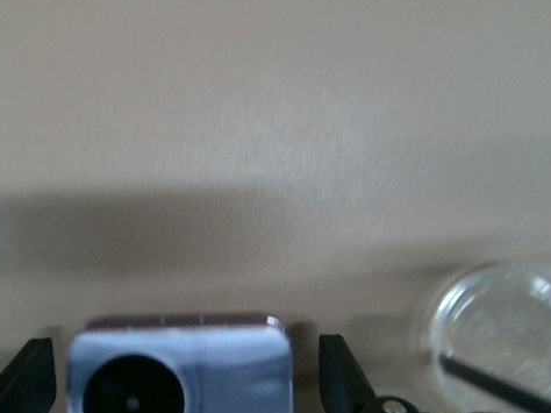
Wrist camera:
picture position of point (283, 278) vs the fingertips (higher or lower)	higher
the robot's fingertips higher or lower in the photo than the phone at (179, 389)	higher
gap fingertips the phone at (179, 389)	0.02 metres
